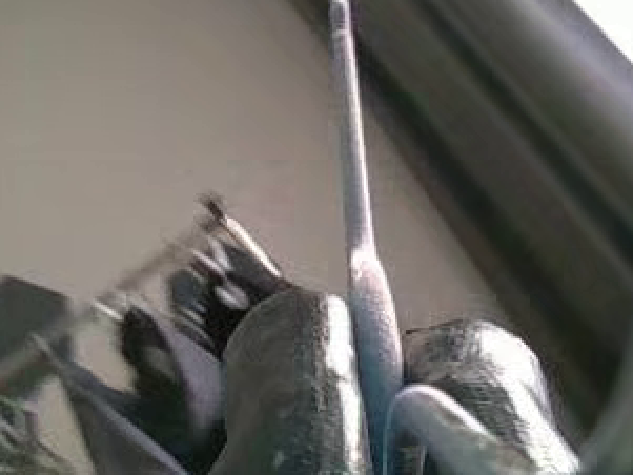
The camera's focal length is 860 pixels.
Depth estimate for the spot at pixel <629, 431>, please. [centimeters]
6.6 centimeters
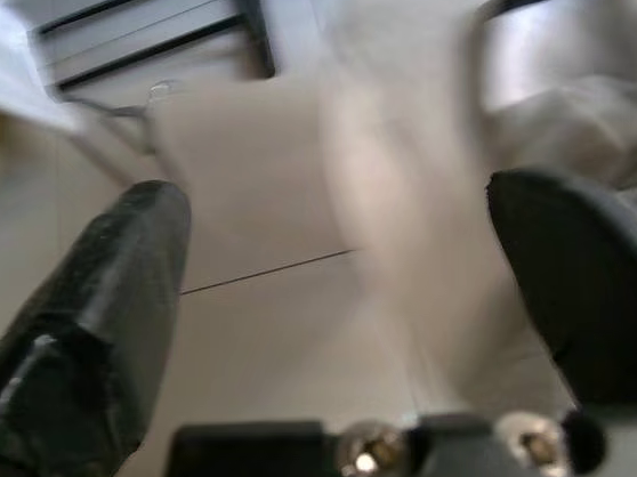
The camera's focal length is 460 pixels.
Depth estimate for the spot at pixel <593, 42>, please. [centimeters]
18.1 centimeters
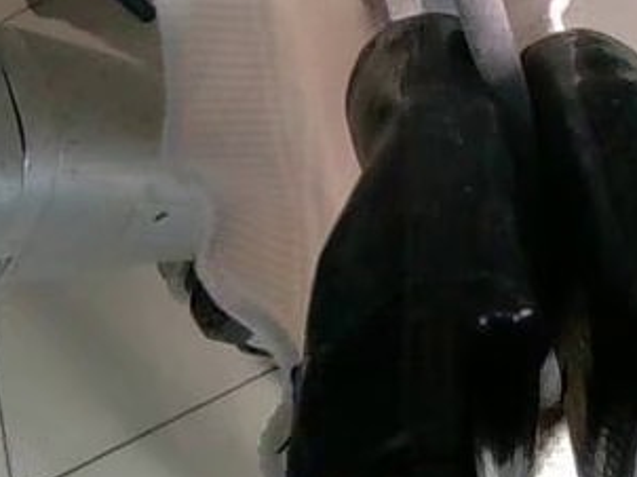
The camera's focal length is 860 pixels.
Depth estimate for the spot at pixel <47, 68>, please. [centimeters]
28.7 centimeters
